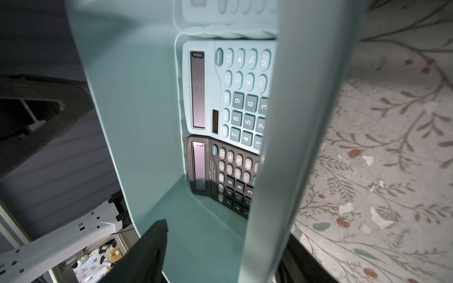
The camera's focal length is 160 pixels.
**Aligning with the light-blue calculator @ 232,90. Lateral correction? Vertical correction?
A. 0.014 m to the right; 0.051 m up B. 0.014 m to the right; 0.051 m down**
A.

**left/right distance from the fingertips to the black calculator @ 225,171**
0.008 m to the right

**gripper pushed 0.32 m where it points... still short of the light-blue calculator @ 232,90?
A. Yes B. No**
B.

**how far till the fingertips are even with the black calculator @ 225,171
A. 0.129 m B. 0.030 m C. 0.063 m**
A.

